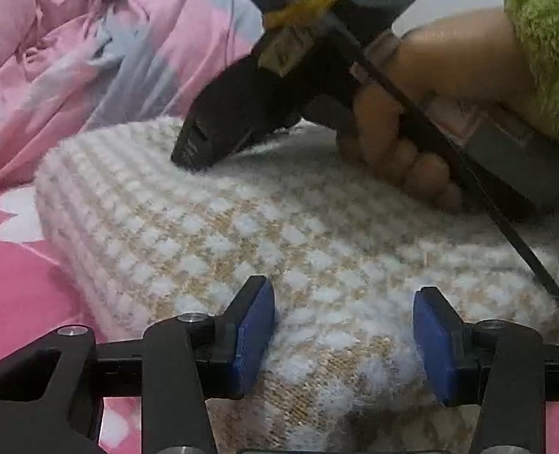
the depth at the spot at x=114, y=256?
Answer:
0.186 metres
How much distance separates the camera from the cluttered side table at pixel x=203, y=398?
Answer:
no cluttered side table in view
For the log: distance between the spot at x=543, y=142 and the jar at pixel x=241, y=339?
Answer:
can't see any jar
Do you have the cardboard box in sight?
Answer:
no
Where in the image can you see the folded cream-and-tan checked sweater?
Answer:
x=269, y=219
